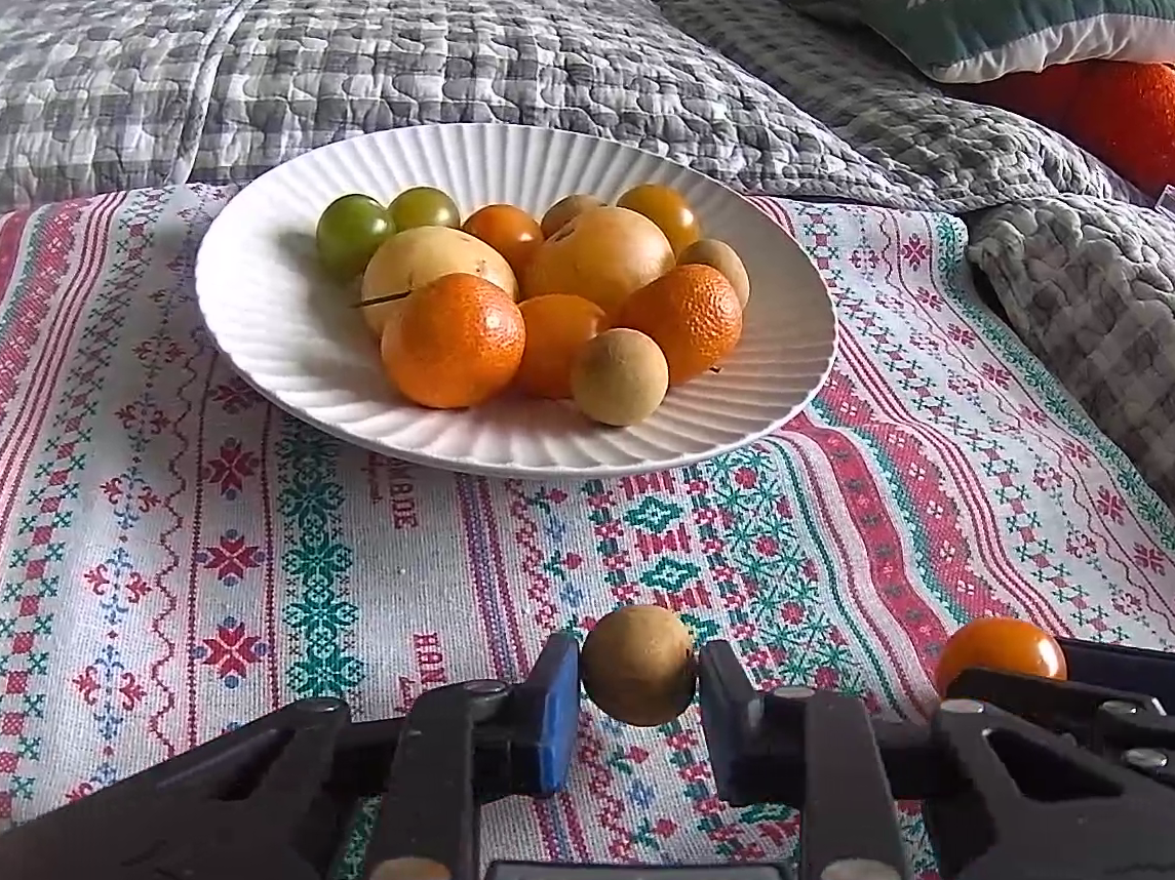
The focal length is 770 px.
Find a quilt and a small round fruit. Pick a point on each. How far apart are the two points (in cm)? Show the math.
Quilt: pixel (146, 42), depth ≈ 27.6 cm
Small round fruit: pixel (638, 664), depth ≈ 13.9 cm
Gap in the image plane ≈ 35.2 cm
Depth gap = 27.6 - 13.9 = 13.7 cm
Total distance = sqrt(gap in the image plane^2 + depth gap^2) = sqrt(35.2^2 + 13.7^2) = 37.8 cm
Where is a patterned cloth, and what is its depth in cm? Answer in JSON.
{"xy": [146, 557], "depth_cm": 16.8}
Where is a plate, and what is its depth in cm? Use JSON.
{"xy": [271, 352], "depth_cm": 18.8}
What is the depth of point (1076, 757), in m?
0.077
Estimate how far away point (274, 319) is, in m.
0.206
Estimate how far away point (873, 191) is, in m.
0.367
